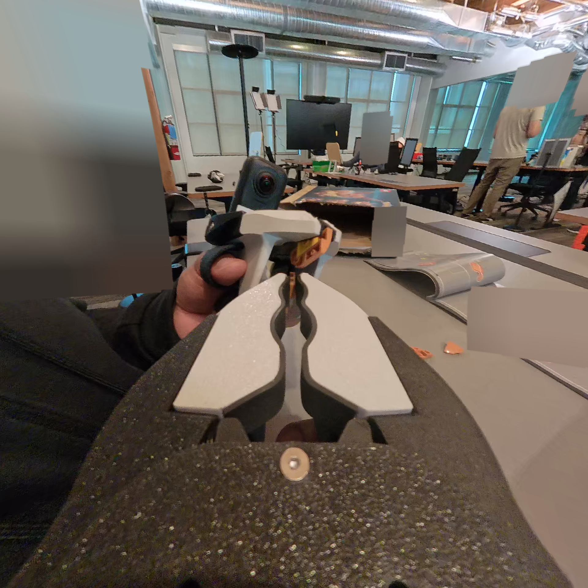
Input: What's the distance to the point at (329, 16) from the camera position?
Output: Approximately 425.4 cm.
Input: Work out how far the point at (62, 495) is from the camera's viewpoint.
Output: I'd estimate 11.2 cm.
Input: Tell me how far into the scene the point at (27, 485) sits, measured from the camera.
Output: Roughly 10.2 cm.
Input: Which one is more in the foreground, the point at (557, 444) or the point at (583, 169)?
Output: Should be the point at (557, 444).
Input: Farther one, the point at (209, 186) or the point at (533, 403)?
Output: The point at (209, 186) is further away.
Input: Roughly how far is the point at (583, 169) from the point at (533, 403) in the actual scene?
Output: Looks like 449.4 cm.
